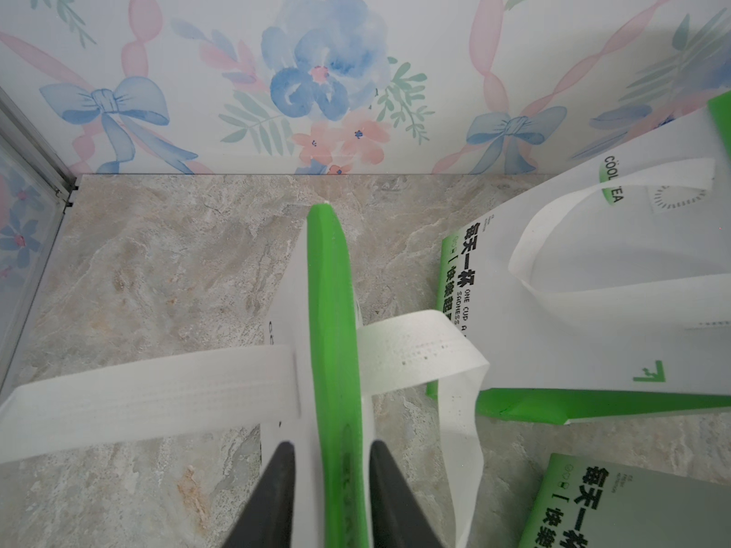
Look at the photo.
**Question:** Relative to the camera, is the spot at pixel (579,467) nearer than the spot at pixel (457,198)?
**Answer:** yes

**Question:** Check if the spot at pixel (67,373) is closer to camera than the spot at pixel (95,218).
**Answer:** yes

**Question:** What depth does the camera see the spot at pixel (442,364) at? Reply in plain English.
**Answer:** About 126 mm.

**Question:** How far are the spot at pixel (67,373) and the spot at pixel (645,445) from each other? Reply in plain English.
**Answer:** Best guess: 660 mm.

**Question:** Distance between the spot at pixel (95,218) and the spot at pixel (442,364) please
Reply in plain English.
**Answer:** Somewhere around 487 mm.

**Question:** What's the camera depth reading for the spot at pixel (645,445)? Reply in plain English.
**Answer:** Somewhere near 393 mm.

**Question:** Depth of the spot at pixel (172,332) from the viewer? Reply in plain English.
**Answer:** Its depth is about 339 mm.

**Question:** Kindly provide the distance between the spot at pixel (457,198) and the spot at pixel (579,467). Reply in plain English.
**Answer:** Best guess: 357 mm.

